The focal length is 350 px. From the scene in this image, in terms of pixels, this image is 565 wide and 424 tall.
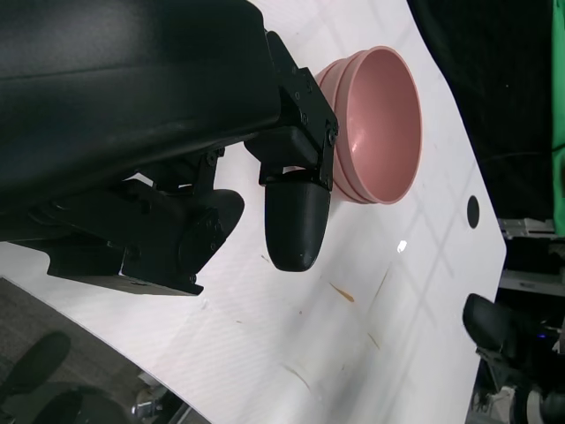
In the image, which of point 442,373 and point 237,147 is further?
point 442,373

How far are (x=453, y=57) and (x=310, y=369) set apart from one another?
792 millimetres

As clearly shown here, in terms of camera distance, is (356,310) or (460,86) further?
(460,86)

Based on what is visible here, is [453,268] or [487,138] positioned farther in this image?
[487,138]

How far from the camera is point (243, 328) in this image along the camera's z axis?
0.902 feet

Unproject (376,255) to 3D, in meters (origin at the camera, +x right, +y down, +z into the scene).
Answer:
(0.104, 0.051, 0.407)

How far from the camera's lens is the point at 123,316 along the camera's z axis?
0.703 ft

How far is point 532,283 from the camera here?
1.264 m

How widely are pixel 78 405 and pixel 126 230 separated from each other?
501 millimetres

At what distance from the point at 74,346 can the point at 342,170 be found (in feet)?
2.454

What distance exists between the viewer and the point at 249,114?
8.1 centimetres

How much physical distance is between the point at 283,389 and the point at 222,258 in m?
0.133

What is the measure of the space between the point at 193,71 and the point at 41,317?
2.709 ft

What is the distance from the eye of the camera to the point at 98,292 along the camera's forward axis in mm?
205

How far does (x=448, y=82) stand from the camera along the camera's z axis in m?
0.856

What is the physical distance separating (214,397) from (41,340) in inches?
24.96

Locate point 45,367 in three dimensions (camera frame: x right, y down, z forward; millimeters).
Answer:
(-485, 311, 695)

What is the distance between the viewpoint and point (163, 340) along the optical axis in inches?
9.11

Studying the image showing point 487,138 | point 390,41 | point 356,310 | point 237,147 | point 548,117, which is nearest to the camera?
point 237,147

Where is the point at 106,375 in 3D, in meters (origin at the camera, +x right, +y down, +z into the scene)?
(-0.404, 0.366, 0.775)

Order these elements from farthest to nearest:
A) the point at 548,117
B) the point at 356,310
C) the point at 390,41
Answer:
the point at 548,117 > the point at 390,41 > the point at 356,310

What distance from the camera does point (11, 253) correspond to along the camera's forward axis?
0.584ft

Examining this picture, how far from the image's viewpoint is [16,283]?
17.9 cm
